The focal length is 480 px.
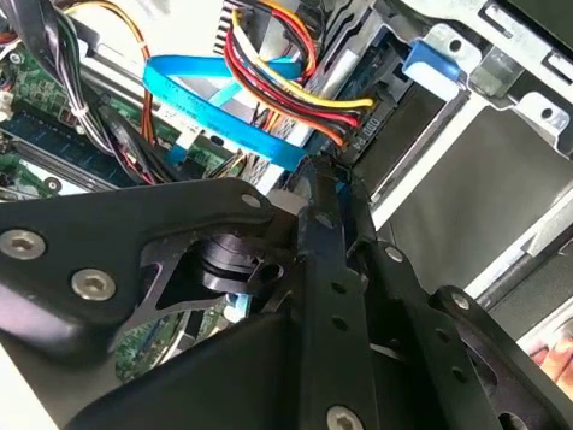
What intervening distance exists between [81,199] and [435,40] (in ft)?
0.33

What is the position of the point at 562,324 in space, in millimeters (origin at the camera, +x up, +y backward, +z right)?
(-91, -389, 230)

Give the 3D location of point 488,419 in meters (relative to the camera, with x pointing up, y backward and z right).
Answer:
(-0.033, -0.075, 0.032)

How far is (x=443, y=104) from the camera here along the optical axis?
0.15 meters

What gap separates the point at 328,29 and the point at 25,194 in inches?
9.02

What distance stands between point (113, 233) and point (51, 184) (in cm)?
28.1

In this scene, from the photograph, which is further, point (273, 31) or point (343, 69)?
point (273, 31)

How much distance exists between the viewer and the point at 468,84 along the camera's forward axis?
0.457 ft

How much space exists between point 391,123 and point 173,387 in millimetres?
111

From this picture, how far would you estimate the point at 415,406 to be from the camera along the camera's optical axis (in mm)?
81

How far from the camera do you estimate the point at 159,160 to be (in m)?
0.25

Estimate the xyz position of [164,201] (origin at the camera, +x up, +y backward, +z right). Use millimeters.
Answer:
(3, -94, -24)

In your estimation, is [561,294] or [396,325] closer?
[396,325]

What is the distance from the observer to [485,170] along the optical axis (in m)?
0.23

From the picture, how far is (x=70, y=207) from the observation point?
0.08 meters

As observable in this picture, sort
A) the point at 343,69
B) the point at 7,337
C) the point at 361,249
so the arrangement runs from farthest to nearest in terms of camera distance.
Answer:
the point at 343,69 → the point at 361,249 → the point at 7,337

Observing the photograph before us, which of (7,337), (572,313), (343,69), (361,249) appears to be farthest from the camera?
(572,313)

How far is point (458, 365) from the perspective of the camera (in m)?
0.09

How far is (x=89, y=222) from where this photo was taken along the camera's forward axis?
0.08 metres

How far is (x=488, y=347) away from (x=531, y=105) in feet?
0.25

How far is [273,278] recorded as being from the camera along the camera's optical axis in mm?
110

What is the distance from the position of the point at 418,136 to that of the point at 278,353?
3.84 inches

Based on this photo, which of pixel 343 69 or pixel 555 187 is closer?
pixel 343 69
